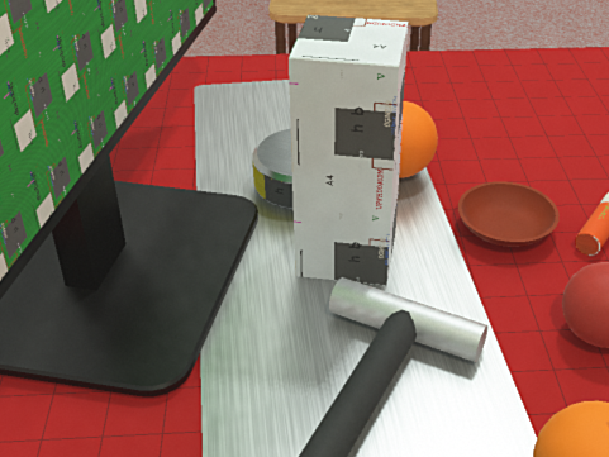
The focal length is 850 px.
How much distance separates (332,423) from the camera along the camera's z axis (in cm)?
51.1

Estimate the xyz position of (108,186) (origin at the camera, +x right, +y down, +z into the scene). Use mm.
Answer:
(-143, -31, 628)

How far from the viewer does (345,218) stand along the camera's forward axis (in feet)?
2.01

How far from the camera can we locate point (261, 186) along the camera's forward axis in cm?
72.4

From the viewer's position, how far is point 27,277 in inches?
25.42

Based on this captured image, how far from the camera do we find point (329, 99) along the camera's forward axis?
0.55 meters

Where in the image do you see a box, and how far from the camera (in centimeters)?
(346,146), 57.4 centimeters

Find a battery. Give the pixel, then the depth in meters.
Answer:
(602, 223), 0.670 meters

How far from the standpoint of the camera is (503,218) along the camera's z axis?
0.70 meters

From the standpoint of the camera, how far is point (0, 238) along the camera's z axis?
47.6cm

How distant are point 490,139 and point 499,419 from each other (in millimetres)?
343

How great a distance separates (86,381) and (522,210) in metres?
0.38

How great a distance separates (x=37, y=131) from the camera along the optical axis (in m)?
0.50

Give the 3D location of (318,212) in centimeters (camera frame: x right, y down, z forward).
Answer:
(1.0, -1.2, 61.3)

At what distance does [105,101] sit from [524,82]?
1.613ft

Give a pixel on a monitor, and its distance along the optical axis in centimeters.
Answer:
(18,117), 47.7 centimeters

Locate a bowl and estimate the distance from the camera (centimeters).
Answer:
(508, 213), 71.0 centimeters
